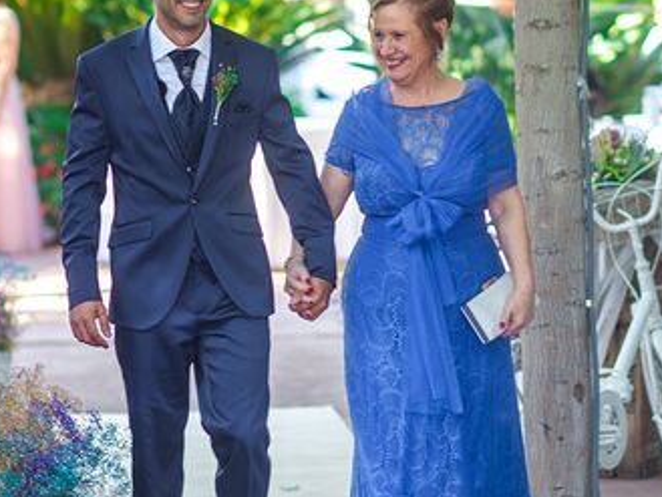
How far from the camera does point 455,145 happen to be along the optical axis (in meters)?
6.34

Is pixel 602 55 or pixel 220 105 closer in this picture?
pixel 220 105

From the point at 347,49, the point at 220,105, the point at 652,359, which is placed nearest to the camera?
the point at 220,105

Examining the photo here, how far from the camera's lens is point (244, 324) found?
6.20 meters

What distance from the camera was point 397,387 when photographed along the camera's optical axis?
6.37 metres

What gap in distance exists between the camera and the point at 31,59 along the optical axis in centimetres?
1900

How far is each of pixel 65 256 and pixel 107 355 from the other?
616 cm

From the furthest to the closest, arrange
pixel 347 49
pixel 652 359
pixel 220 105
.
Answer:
pixel 347 49 > pixel 652 359 > pixel 220 105

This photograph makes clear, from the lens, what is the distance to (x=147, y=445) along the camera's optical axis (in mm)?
6230

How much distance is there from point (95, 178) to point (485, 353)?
1246 mm

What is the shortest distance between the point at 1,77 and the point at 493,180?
36.2ft

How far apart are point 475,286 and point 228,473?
0.90m

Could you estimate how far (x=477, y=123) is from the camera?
250 inches

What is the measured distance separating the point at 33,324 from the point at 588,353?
257 inches

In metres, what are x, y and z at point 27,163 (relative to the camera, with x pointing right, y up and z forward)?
(-2.40, 0.67, 17.49)

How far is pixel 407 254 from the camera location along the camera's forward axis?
6.38 metres

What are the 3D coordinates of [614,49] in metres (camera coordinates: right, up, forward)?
(2.20, 1.55, 16.97)

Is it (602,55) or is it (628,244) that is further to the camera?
(602,55)

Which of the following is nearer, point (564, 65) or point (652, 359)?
point (564, 65)

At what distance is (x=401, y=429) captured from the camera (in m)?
6.35

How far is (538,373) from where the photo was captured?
7264mm

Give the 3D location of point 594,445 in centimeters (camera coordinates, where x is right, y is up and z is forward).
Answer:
(88, -66, 727)

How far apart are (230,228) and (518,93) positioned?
1447 millimetres
